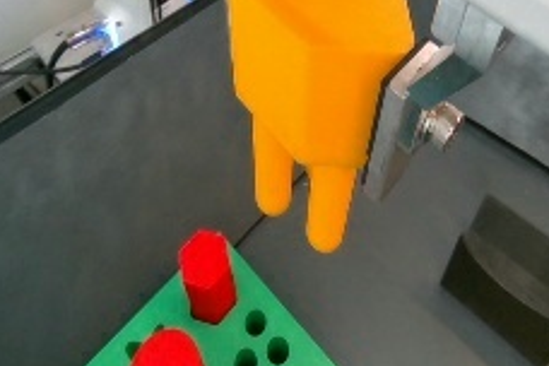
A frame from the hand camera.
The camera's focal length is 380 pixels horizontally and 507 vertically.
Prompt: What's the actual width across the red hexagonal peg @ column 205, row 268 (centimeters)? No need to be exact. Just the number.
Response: 4

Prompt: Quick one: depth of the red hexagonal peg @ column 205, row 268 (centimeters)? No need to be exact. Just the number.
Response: 35

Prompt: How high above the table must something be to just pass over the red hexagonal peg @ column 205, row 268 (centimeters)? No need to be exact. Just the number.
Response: 10

